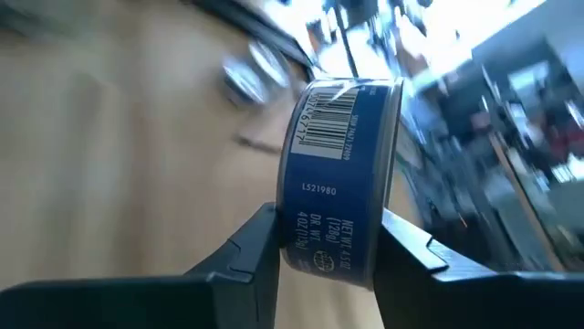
To pick up the blue-labelled tin at (342, 174), how wide is it across? Reply in plain English.
Answer:
I'd estimate 3 centimeters.
Give me a length estimate for the blue-labelled tin at (342, 174). Reply in plain English.
Answer:
It measures roughly 7 centimeters.
